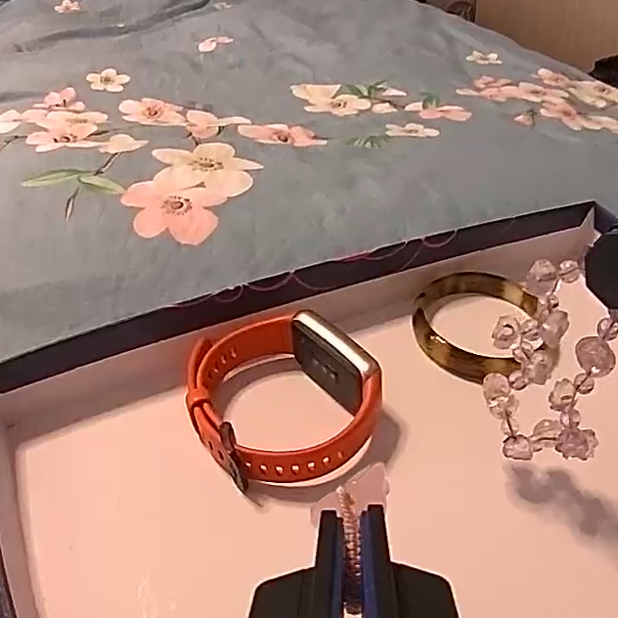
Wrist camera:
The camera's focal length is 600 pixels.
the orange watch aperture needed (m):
0.065
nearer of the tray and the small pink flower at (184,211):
tray
